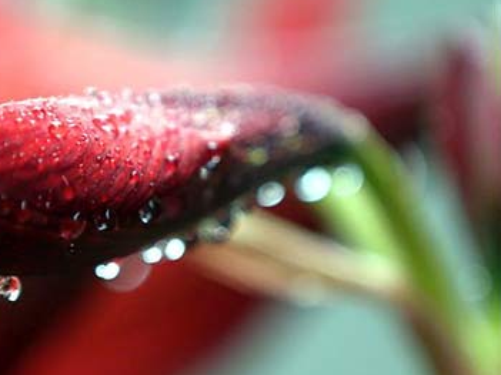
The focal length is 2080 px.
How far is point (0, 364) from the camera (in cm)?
38.9
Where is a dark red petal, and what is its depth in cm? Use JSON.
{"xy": [100, 170], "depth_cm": 23.3}
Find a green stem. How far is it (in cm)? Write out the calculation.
Position in the image: (407, 224)
Edges: (366, 137), (453, 320)
Size in pixels = sqrt((453 - 366)^2 + (320 - 137)^2) = 203 px
Physical size ≈ 3.3 cm
Depth = focal length * physical size / size in pixels = 2080 * 3.3 / 203 = 33.8 cm
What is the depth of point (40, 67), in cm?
47.2
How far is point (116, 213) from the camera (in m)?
0.237
